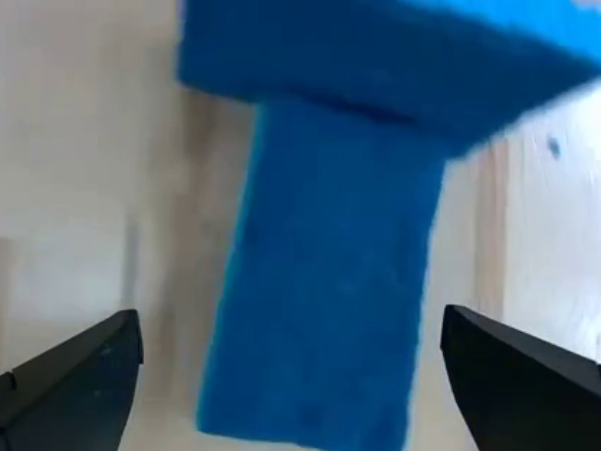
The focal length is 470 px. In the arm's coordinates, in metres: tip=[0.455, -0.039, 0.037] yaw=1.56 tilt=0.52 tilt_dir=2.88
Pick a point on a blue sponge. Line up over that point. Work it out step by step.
Blue sponge: at (311, 361)
Where the gripper would land: (276, 332)
Error right in the image: about 0.011 m
Error up in the image: about -0.008 m
Image right, in the arm's axes = (cos(yaw), sin(yaw)) = (cos(1.56), sin(1.56)) = (0.011, 1.000)
Image up, in the arm's axes = (-sin(yaw), cos(yaw)) = (-1.000, 0.011)
Move = error right * image right + error up * image up = 0.011 * (0.011, 1.000) + (-0.008) * (-1.000, 0.011) = (0.008, 0.011) m
Target = tip + move = (0.455, -0.039) + (0.008, 0.011) = (0.463, -0.028) m
Distance to move = sqrt(0.008^2 + 0.011^2) = 0.014 m
Lined up to begin with (within 0.02 m)? 0.014 < 0.02, so yes
